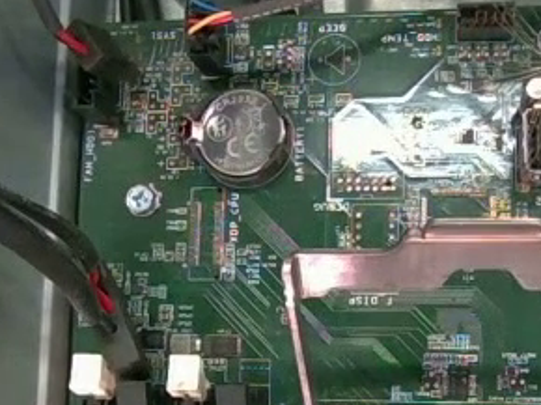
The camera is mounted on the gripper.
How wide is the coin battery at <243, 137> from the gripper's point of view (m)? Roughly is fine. 0.02 m
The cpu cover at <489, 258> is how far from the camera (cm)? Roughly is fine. 11 cm
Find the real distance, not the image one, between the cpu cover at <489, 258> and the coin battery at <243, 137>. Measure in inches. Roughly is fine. 3 in
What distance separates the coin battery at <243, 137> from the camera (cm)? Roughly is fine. 17 cm
